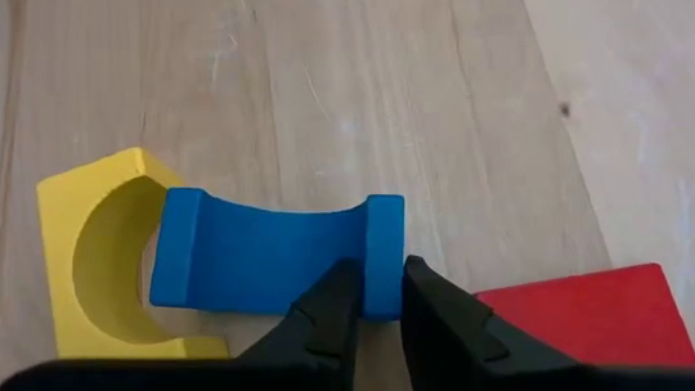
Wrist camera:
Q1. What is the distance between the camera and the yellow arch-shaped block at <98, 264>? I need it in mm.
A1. 109 mm

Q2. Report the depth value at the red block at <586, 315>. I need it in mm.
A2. 114 mm

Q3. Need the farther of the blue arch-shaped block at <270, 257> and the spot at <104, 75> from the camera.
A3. The spot at <104, 75>

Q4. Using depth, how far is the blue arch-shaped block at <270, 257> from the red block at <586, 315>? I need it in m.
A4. 0.088 m

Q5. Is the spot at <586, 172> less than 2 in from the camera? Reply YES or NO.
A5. NO

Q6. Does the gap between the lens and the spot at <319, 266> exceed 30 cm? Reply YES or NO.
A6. NO

